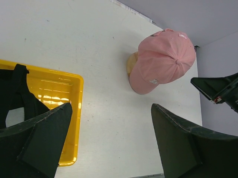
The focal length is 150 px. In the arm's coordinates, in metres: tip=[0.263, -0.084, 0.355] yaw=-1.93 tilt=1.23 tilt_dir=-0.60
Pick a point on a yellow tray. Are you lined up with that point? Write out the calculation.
Yellow tray: at (55, 89)
Spot straight below the gripper: (52, 122)
Offset right in the picture ≈ -0.002 m
Offset up in the picture ≈ 0.099 m
Picture right, in the arm's axes = (cos(yaw), sin(yaw)) = (cos(-1.93), sin(-1.93)) = (-0.352, -0.936)
Picture up, in the arm's axes = (-sin(yaw), cos(yaw)) = (0.936, -0.352)
Move = offset right × picture right + offset up × picture up = -0.002 × (-0.352, -0.936) + 0.099 × (0.936, -0.352) = (0.093, -0.033) m
Goal = tip + move = (0.263, -0.084) + (0.093, -0.033) = (0.356, -0.117) m
Distance to move = √(0.093² + (-0.033)²) = 0.099 m
Lined up (within 0.02 m)? 0.099 ≥ 0.02, so no
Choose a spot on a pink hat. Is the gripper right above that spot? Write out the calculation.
Pink hat: at (165, 59)
Spot straight below the gripper: (52, 122)
Offset right in the picture ≈ 0.261 m
Offset up in the picture ≈ 0.181 m
Picture right, in the arm's axes = (cos(yaw), sin(yaw)) = (cos(-1.93), sin(-1.93)) = (-0.352, -0.936)
Picture up, in the arm's axes = (-sin(yaw), cos(yaw)) = (0.936, -0.352)
Move = offset right × picture right + offset up × picture up = 0.261 × (-0.352, -0.936) + 0.181 × (0.936, -0.352) = (0.078, -0.308) m
Goal = tip + move = (0.263, -0.084) + (0.078, -0.308) = (0.341, -0.392) m
Distance to move = √(0.078² + (-0.308)²) = 0.318 m
Lined up (within 0.02 m)? 0.318 ≥ 0.02, so no
